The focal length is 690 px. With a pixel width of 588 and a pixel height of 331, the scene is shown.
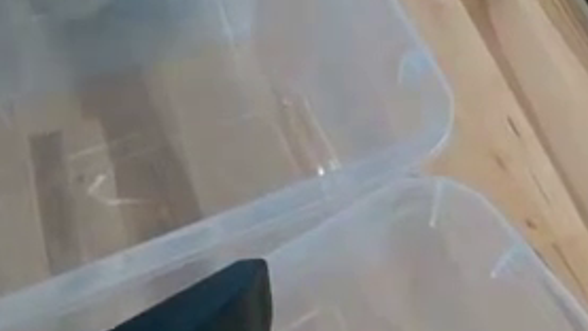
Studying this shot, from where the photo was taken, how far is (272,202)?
27.2 cm

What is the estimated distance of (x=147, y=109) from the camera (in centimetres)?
47.7

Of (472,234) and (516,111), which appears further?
(516,111)

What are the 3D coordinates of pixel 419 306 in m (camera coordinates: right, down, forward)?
(0.074, 0.083, 0.397)

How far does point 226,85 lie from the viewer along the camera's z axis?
48.4 cm

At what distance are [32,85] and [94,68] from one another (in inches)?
1.51

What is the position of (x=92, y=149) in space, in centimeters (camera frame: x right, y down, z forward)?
(-12.3, -1.0, 46.4)

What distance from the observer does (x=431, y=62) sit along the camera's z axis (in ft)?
0.98

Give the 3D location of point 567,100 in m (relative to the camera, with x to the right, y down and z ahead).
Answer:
(0.194, -0.046, 0.463)

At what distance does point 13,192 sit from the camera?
452mm

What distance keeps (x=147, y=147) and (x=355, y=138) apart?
132mm

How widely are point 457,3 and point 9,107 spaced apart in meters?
0.32

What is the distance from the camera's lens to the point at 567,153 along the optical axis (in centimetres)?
44.1

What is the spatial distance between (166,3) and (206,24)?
0.136 feet

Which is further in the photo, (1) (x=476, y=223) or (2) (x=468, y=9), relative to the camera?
(2) (x=468, y=9)

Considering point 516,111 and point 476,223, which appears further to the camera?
point 516,111

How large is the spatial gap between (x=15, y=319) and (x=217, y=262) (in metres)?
0.07

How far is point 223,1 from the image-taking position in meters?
0.46

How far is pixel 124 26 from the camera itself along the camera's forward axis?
451mm

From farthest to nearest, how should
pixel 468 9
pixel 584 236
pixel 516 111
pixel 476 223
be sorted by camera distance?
1. pixel 468 9
2. pixel 516 111
3. pixel 584 236
4. pixel 476 223

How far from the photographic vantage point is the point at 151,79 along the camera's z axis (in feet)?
1.61

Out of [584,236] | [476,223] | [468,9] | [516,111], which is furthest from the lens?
[468,9]
